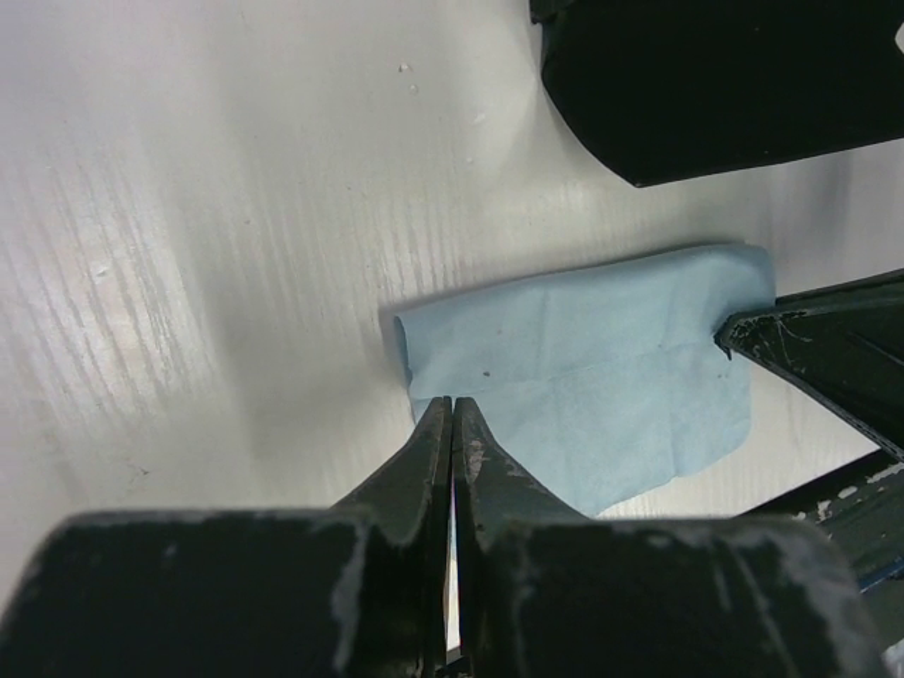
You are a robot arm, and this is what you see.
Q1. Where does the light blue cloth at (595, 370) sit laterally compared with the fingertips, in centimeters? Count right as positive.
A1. +5.0

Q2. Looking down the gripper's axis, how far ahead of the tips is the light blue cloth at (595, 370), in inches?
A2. 1.3

